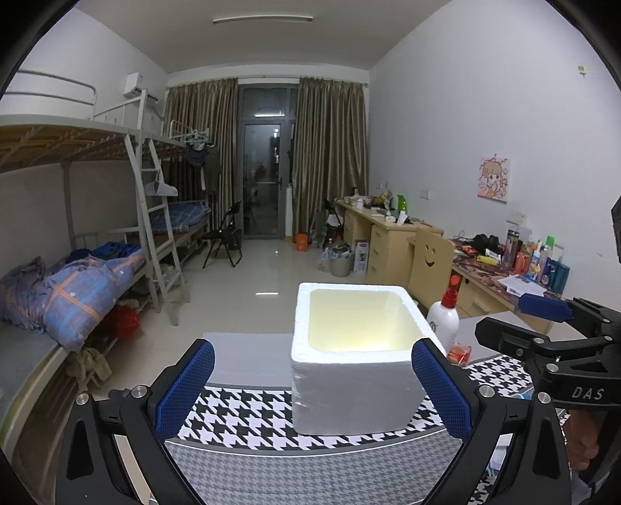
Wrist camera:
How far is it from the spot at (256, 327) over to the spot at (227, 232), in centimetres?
162.4 centimetres
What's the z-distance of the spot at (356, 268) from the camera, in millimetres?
2708 millimetres
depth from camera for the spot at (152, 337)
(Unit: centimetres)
144.7 centimetres
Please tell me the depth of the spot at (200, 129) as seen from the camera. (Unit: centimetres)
295.2 centimetres
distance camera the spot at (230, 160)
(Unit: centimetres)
323.1 centimetres
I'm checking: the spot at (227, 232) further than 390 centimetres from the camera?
no
